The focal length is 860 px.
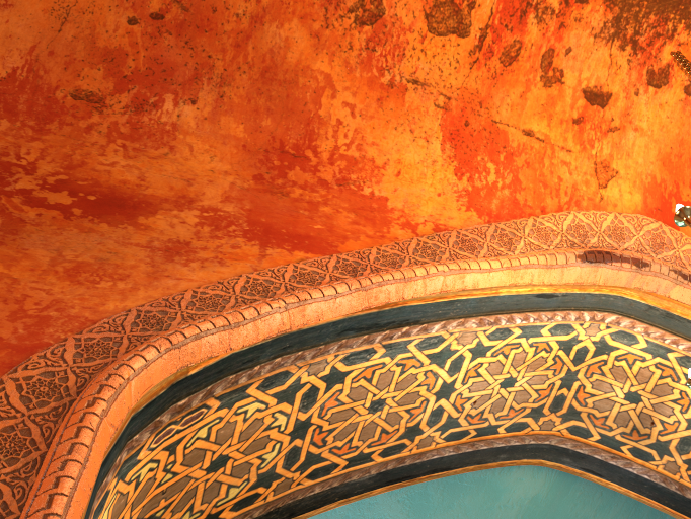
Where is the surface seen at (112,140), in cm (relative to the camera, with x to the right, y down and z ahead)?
(-84, -44, 359)

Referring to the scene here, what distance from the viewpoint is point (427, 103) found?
393cm

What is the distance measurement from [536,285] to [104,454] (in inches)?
73.3

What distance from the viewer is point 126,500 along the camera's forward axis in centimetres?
277

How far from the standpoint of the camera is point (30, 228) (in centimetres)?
309

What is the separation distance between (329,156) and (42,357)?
1.54 metres

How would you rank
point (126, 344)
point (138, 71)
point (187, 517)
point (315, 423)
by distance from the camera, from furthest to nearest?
point (138, 71), point (315, 423), point (187, 517), point (126, 344)

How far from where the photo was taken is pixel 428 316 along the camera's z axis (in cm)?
341

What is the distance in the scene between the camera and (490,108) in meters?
3.98

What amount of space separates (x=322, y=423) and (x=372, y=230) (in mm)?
785

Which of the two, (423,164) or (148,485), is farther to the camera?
(423,164)

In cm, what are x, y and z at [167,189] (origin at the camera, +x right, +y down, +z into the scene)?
(-63, -26, 348)

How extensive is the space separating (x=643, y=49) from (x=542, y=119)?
2.05 ft

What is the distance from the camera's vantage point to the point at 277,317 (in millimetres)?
2878

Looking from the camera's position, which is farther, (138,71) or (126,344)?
(138,71)

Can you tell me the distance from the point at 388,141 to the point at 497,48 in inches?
27.7

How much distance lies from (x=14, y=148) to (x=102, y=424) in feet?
4.82

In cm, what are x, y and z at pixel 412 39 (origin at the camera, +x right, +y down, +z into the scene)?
(29, -98, 395)

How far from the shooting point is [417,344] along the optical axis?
11.4ft

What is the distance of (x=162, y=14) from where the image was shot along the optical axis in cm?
382

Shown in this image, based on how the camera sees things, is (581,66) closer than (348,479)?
No

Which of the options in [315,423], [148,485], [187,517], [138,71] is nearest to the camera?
[148,485]

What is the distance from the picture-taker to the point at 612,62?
159 inches
